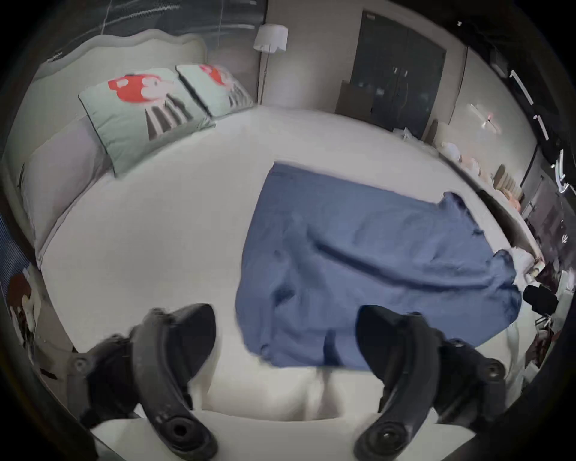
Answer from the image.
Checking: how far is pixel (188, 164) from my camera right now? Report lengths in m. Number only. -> 0.324
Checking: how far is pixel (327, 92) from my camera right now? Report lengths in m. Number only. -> 1.948
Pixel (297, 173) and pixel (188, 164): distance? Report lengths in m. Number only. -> 0.246
